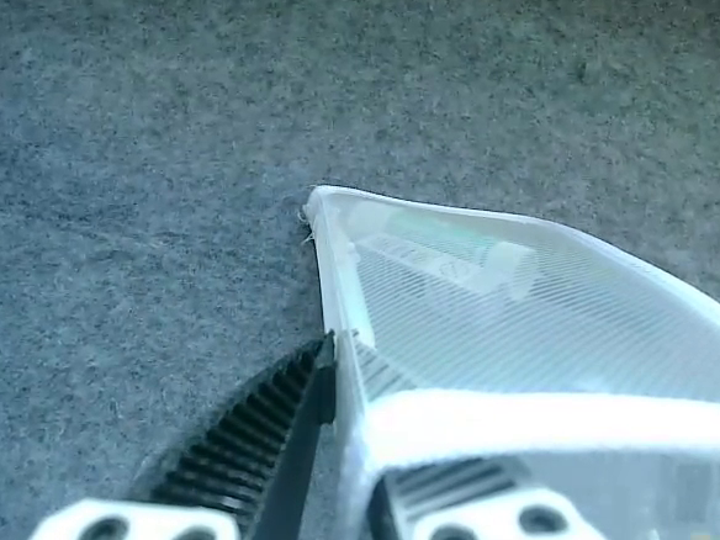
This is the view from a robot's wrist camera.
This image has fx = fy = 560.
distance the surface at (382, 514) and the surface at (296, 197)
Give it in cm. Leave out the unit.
21.1
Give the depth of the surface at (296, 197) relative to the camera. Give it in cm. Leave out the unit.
28.2
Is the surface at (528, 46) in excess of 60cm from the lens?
Nope.
